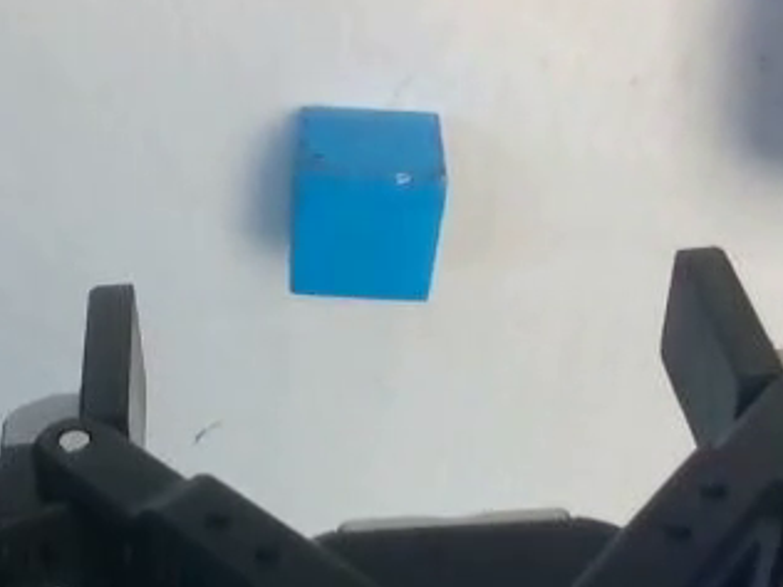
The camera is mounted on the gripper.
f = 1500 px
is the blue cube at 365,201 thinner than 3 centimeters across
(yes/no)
no
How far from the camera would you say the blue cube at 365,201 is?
~51.0 centimeters
